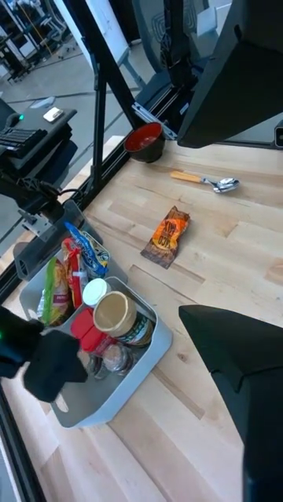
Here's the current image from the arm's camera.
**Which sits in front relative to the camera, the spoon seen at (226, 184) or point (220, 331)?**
point (220, 331)

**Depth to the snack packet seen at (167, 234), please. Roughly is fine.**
513 mm

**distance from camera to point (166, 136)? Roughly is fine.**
726 mm

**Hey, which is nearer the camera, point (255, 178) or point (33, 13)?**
point (255, 178)

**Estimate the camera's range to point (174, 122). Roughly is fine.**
832 mm

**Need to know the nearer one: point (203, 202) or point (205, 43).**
point (203, 202)

